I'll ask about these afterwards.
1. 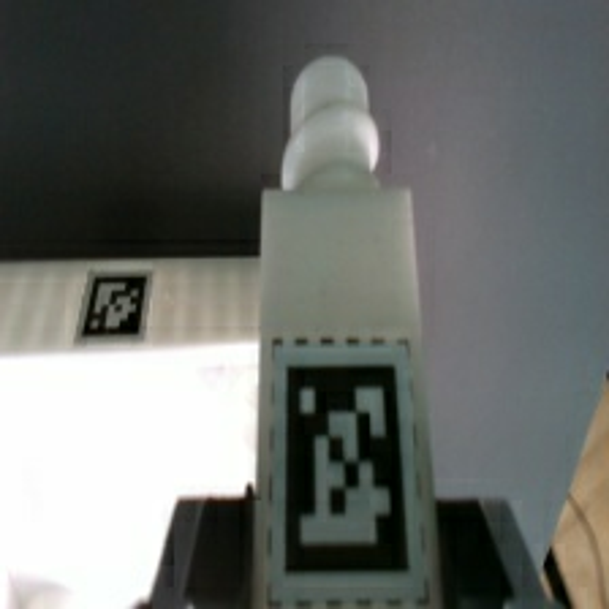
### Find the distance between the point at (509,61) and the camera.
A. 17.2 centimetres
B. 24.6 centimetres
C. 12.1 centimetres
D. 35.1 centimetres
A.

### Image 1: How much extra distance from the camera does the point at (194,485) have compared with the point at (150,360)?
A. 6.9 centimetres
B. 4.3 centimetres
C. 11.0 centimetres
A.

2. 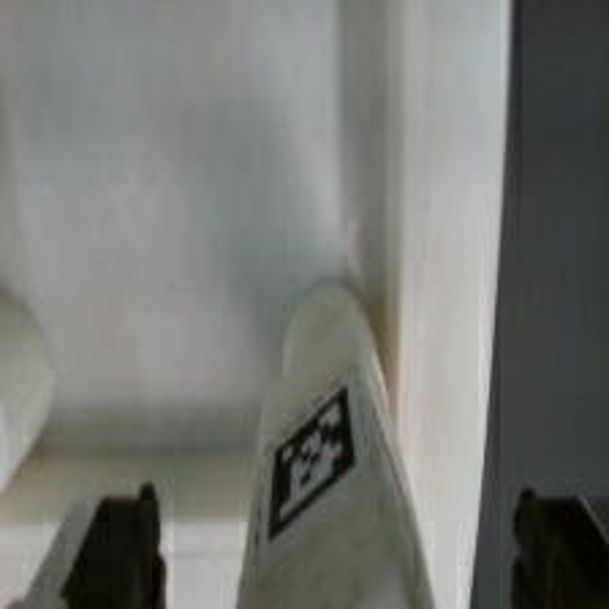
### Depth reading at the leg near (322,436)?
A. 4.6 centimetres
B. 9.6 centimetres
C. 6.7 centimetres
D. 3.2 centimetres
B.

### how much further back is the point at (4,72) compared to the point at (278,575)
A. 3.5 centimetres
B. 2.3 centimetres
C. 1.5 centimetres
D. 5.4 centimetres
D.

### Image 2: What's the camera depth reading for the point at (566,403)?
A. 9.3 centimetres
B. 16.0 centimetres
B.

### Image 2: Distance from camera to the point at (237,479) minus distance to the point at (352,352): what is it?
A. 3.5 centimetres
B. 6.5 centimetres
A.

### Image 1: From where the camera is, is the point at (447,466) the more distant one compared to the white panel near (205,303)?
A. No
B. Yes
B.

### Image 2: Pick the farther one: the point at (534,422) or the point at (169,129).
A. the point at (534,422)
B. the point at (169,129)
A.

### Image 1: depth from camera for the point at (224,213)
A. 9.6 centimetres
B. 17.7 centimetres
B.

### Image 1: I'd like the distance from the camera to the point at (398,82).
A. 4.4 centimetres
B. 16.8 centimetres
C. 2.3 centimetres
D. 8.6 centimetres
B.

